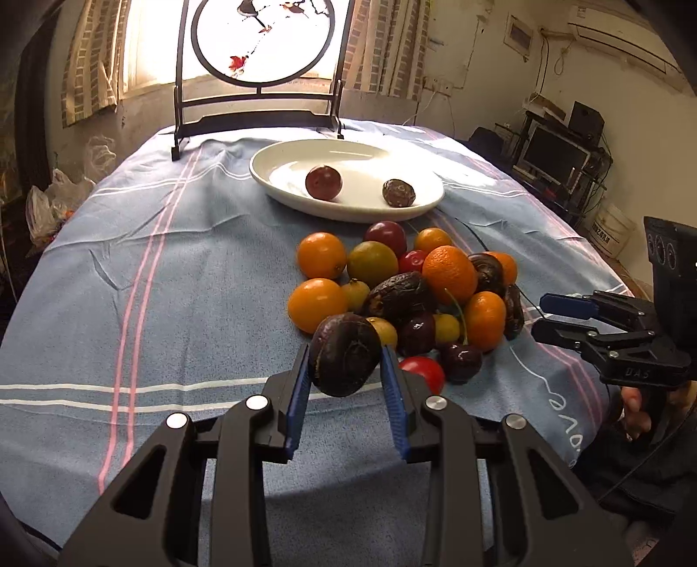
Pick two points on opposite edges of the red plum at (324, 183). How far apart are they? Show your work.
Real size ≈ 4.2 cm
Endpoints: (306, 174), (340, 191)
Size in the image = sqrt((340 - 306)^2 + (191 - 174)^2) = 38 px
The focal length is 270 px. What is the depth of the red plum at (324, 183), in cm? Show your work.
Distance from the camera = focal length * real size / size in the image = 270 * 4.2 / 38 = 29.8 cm
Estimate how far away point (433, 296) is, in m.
0.174
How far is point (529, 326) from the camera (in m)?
0.205
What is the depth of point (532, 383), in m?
0.150
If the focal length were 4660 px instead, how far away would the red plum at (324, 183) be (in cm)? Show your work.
Distance from the camera = focal length * real size / size in the image = 4660 * 4.2 / 38 = 515.1 cm
